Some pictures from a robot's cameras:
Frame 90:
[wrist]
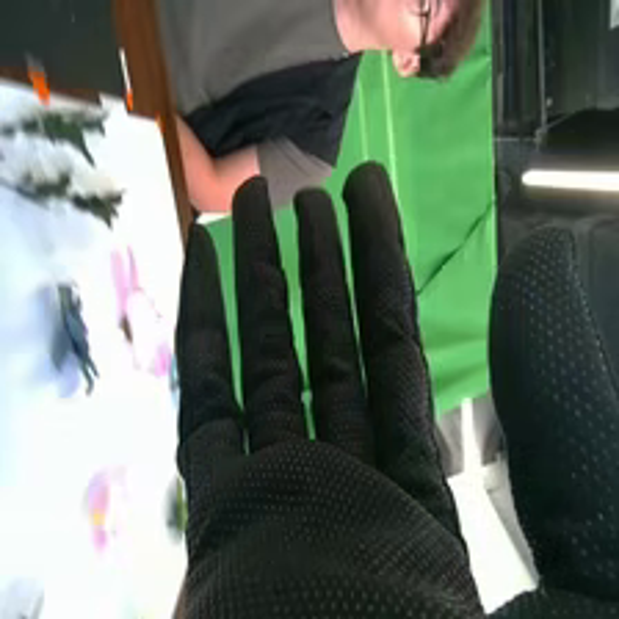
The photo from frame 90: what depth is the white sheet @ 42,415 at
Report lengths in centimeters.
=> 21.0 cm.
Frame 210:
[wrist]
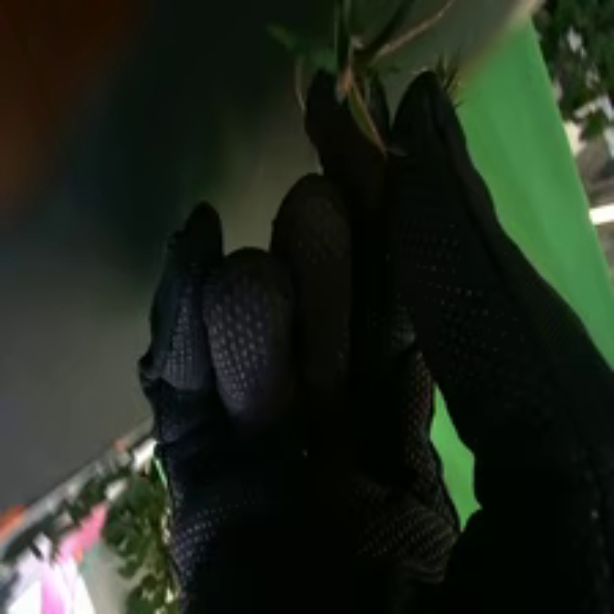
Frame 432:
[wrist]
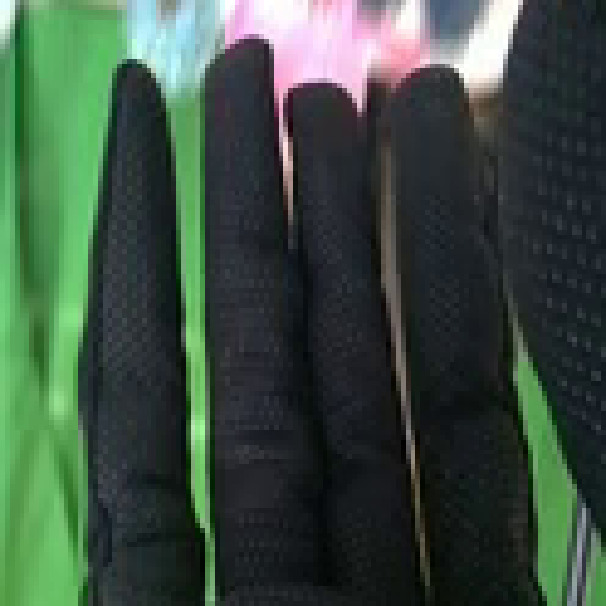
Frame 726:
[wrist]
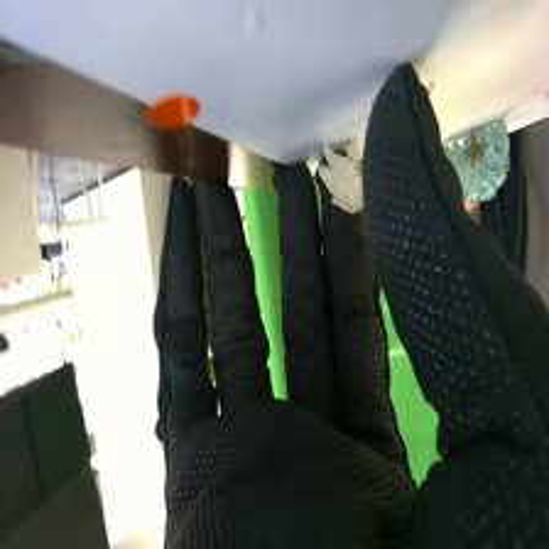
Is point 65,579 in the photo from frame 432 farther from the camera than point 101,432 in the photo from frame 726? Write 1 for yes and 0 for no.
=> 0
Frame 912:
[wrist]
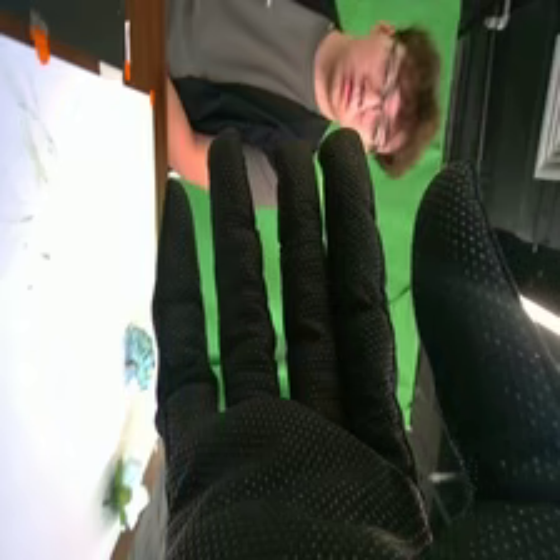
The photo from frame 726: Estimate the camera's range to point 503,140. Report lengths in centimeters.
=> 20.4 cm.
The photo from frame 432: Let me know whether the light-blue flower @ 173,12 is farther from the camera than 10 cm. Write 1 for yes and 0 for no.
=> 1
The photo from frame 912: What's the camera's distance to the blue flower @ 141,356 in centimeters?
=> 33.7 cm.
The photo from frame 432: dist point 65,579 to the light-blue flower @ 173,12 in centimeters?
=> 131.5 cm.
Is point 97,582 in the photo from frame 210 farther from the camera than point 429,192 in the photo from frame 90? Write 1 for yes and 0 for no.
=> 1
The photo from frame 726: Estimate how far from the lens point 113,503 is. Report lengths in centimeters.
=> 293.8 cm.
